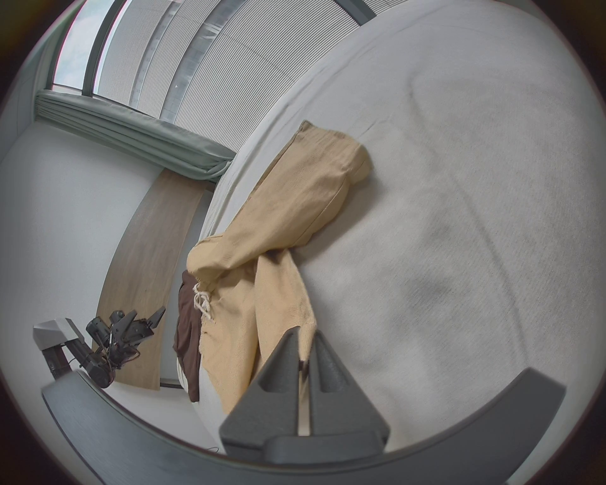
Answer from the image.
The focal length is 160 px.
Q1. In three-dimensional space, how far apart are point (208, 207) and point (381, 287) (inches)?
A1. 53.4 in

Q2. Can you tell how far point (240, 274) is from the camera (inches)?
A2. 8.6 in

Q3. Need the closer of point (396, 230) and point (395, 358) to the camera.
A3. point (395, 358)

Q4. Where along the depth axis is point (253, 255), counting from the camera (inches)?
A4. 6.9 in

Q5. how much farther is point (381, 287) compared to point (448, 305)
I need it in inches.
A5. 1.4 in

Q6. I want to know how far point (395, 358) is from point (240, 274). I need it in inches.
A6. 8.0 in

Q7. quick q: point (208, 207) under 80 in from the cam? Return a boolean.
A7. true

